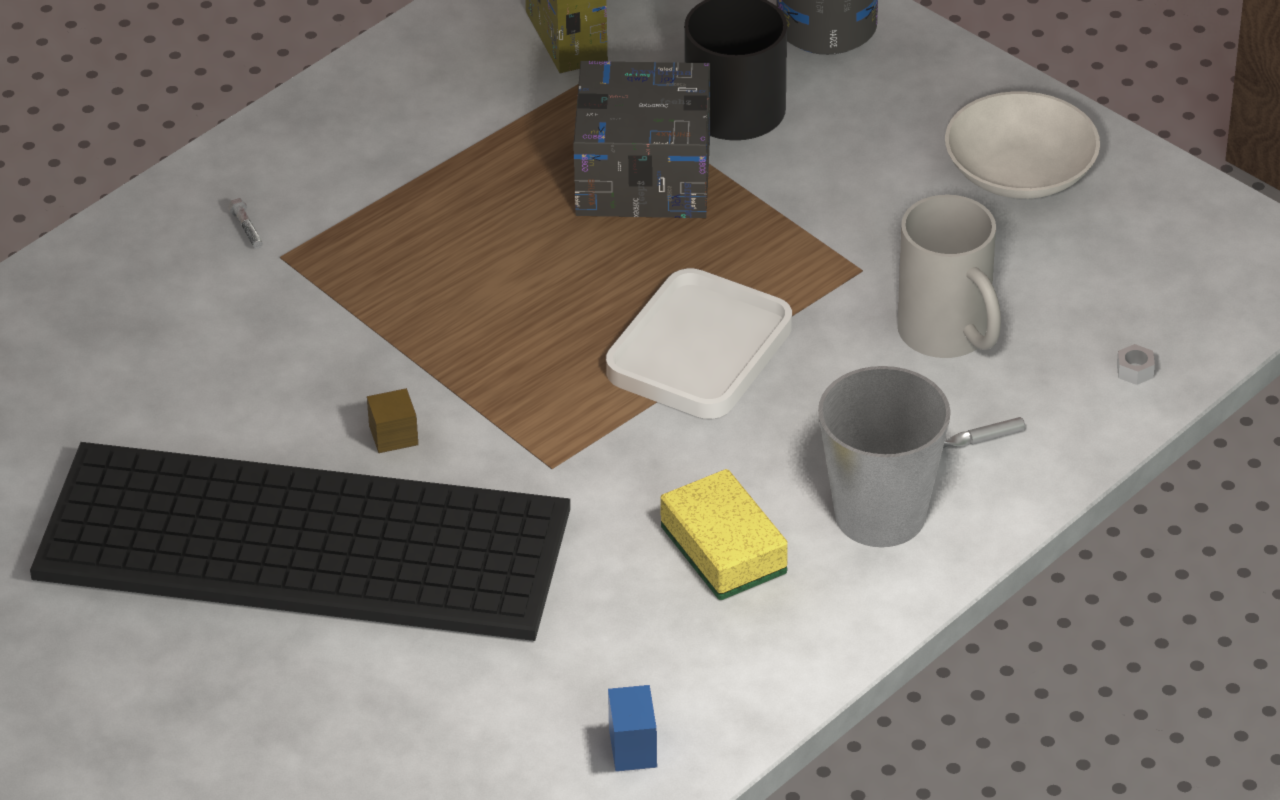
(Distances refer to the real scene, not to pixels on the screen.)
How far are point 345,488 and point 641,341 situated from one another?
0.266 meters

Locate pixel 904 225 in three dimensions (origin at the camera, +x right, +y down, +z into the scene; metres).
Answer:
(0.192, -0.126, 2.988)

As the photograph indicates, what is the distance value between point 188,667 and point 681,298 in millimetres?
499

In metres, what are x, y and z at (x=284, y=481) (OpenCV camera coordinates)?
(-0.252, 0.058, 2.922)

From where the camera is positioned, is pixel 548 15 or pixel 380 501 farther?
pixel 548 15

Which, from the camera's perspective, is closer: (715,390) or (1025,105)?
(715,390)

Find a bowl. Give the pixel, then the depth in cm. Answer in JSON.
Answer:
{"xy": [1022, 144], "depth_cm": 320.0}

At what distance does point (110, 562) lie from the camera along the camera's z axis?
2867 mm

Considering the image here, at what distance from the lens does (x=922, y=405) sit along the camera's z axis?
2878 millimetres

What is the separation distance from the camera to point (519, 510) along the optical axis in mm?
2898

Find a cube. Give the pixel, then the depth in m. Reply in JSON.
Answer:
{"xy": [392, 420], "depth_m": 2.948}

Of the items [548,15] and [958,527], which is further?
[548,15]

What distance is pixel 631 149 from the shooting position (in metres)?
3.101

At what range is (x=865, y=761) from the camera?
377.3 centimetres

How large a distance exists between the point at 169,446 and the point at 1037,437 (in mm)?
625

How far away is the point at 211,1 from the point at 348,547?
183.3 cm

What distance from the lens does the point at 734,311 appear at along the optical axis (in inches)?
120.64

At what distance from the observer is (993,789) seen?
12.292 feet

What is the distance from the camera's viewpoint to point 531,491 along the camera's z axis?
9.632 ft
